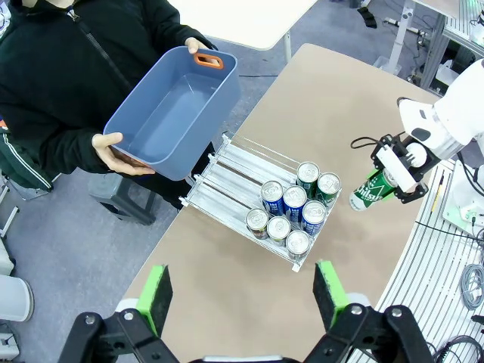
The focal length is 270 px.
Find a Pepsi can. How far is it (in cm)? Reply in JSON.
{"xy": [271, 190], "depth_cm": 60.2}
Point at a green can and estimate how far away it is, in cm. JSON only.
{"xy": [382, 184], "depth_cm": 49.8}
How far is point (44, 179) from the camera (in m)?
1.790
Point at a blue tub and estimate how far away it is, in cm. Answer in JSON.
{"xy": [175, 110], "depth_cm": 61.5}
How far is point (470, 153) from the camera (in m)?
1.510
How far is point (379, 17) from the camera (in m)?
2.212
